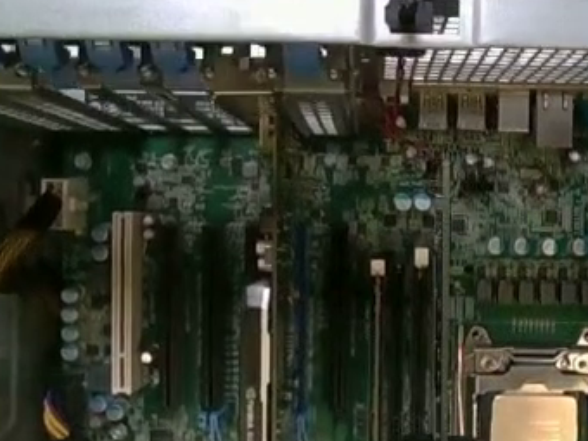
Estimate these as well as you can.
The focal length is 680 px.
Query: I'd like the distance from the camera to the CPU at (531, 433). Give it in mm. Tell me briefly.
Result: The estimated depth of the CPU at (531, 433) from the camera is 317 millimetres.
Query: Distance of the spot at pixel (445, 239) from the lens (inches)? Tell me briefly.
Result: Looking through the camera, the spot at pixel (445, 239) is about 13 inches away.
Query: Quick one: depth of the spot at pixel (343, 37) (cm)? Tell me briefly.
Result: Looking through the camera, the spot at pixel (343, 37) is about 18 centimetres away.
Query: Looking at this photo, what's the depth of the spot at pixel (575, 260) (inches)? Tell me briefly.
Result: Relative to the camera, the spot at pixel (575, 260) sits at a depth of 13 inches.
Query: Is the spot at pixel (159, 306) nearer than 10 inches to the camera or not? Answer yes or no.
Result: no
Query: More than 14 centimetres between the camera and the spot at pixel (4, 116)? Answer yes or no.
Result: yes
